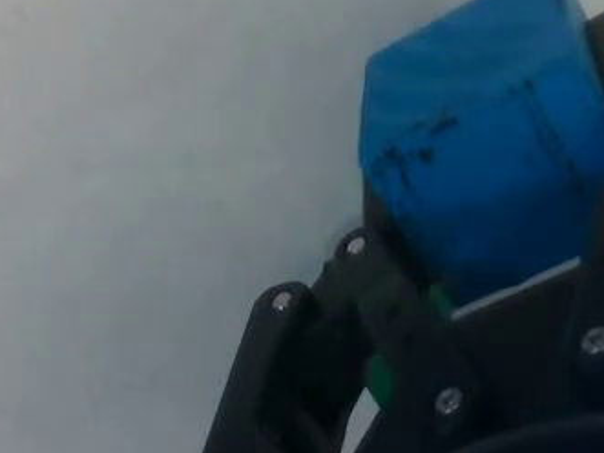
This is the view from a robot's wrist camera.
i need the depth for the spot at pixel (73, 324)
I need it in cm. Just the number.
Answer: 45.9
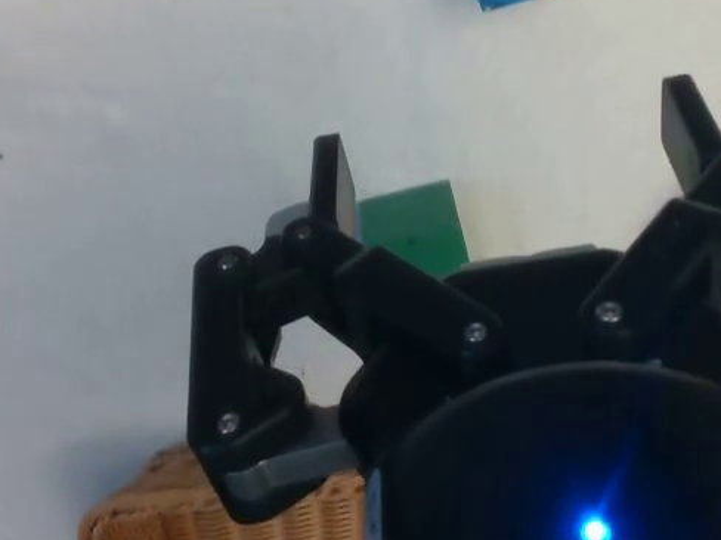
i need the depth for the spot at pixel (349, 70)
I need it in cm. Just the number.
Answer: 44.5
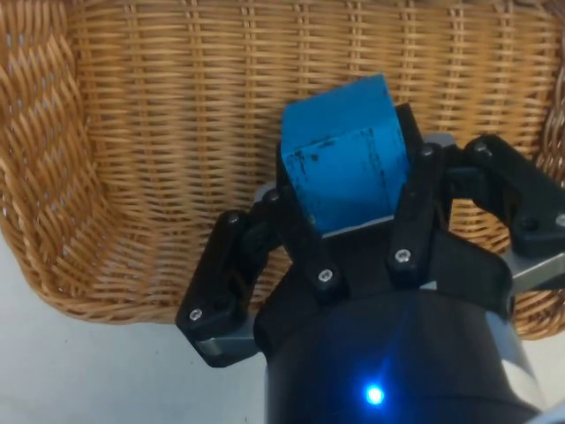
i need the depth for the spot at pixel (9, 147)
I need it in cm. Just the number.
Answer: 24.1
